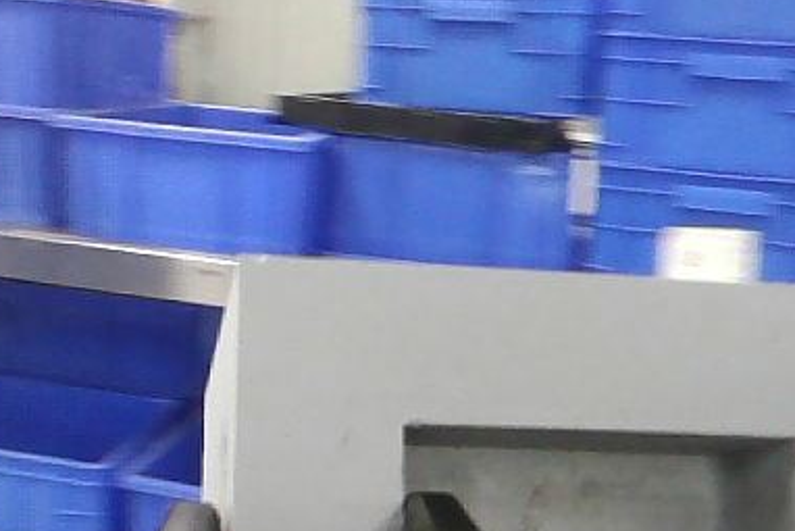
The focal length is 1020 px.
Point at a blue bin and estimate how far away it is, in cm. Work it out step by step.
Pixel: (504, 51)
Opposite edges: (365, 44), (593, 52)
Apparent span = √((593 − 365)² + (52 − 44)²) = 228 px
Actual span ≈ 27.4 cm
Depth = focal length × actual span / apparent span = 1020 × 27.4 / 228 = 122.6 cm
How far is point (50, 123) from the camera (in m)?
1.382
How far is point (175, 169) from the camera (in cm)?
130.4
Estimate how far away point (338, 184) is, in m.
1.313
